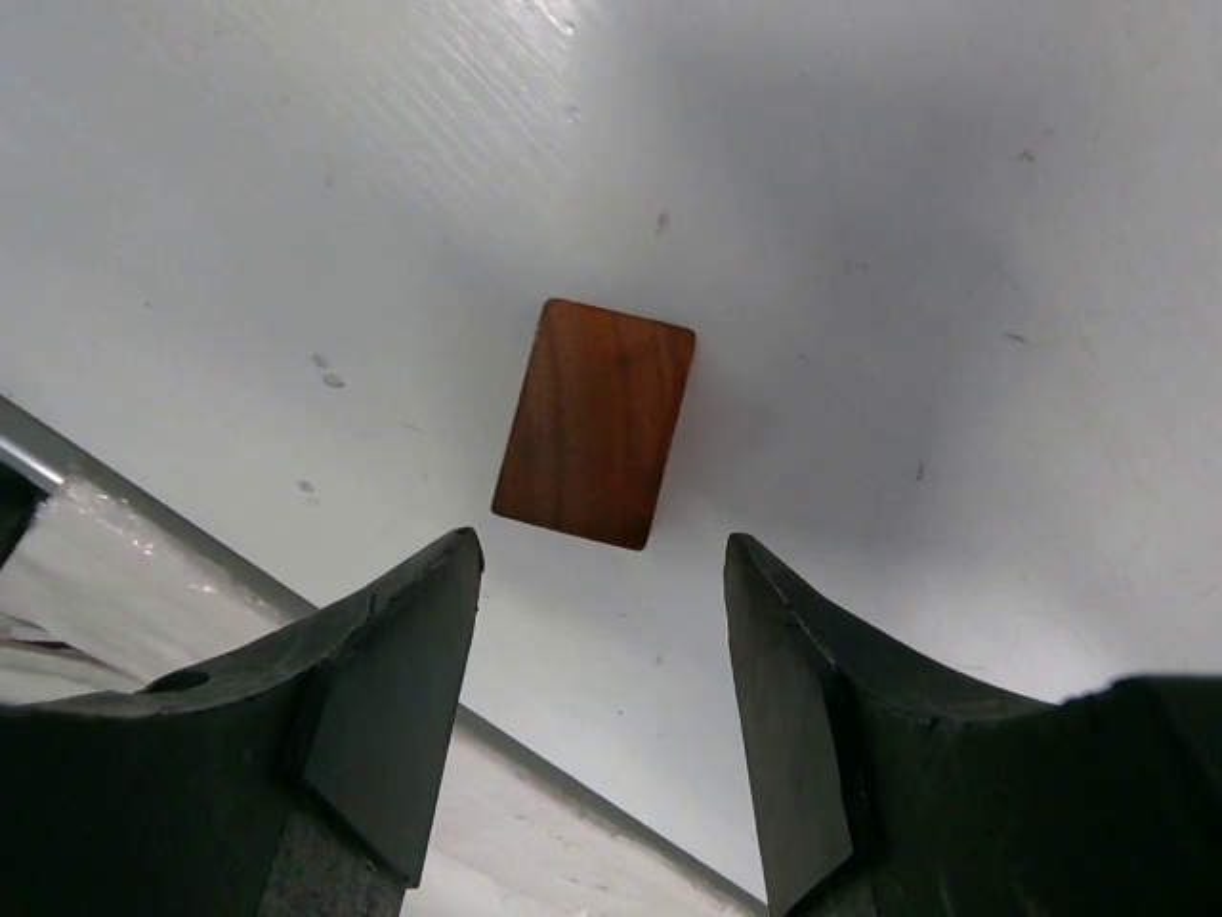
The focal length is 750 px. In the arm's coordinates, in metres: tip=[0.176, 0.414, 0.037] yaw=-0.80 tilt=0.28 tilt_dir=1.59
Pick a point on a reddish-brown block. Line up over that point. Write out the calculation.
Reddish-brown block: at (587, 449)
Spot straight below the gripper: (623, 475)
Offset right in the image ≈ -0.003 m
Offset up in the image ≈ 0.021 m
Image right, in the arm's axes = (cos(yaw), sin(yaw)) = (cos(-0.80), sin(-0.80)) = (0.697, -0.717)
Image up, in the arm's axes = (-sin(yaw), cos(yaw)) = (0.717, 0.697)
Move = offset right · image right + offset up · image up = -0.003 · (0.697, -0.717) + 0.021 · (0.717, 0.697) = (0.013, 0.017) m
Target = tip + move = (0.176, 0.414) + (0.013, 0.017) = (0.189, 0.431) m
Length of the move = √(0.013² + 0.017²) = 0.021 m
Already lined up (within 0.02 m)? 0.021 ≥ 0.02, so no
